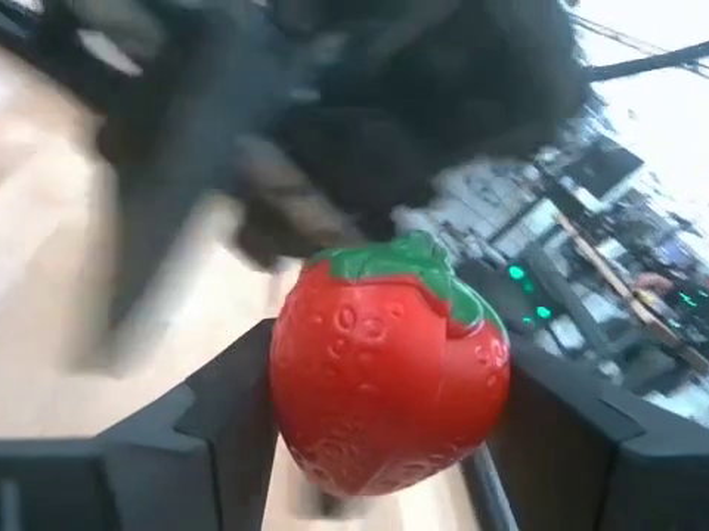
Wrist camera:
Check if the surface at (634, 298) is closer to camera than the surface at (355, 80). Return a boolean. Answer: False
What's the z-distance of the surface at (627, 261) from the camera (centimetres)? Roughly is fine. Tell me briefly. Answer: It's roughly 349 centimetres from the lens.
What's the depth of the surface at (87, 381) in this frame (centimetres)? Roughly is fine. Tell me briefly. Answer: Looks like 29 centimetres.
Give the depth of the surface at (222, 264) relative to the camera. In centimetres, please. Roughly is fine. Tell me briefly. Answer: Looks like 46 centimetres.
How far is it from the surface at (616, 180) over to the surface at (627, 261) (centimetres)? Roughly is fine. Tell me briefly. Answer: That's roughly 66 centimetres.
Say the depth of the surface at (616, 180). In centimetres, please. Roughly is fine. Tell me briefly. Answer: Roughly 372 centimetres from the viewpoint.
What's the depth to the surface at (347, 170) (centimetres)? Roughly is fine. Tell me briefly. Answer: It's 15 centimetres away.
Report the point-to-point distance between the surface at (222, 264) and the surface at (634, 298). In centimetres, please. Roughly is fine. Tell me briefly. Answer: It's about 354 centimetres.
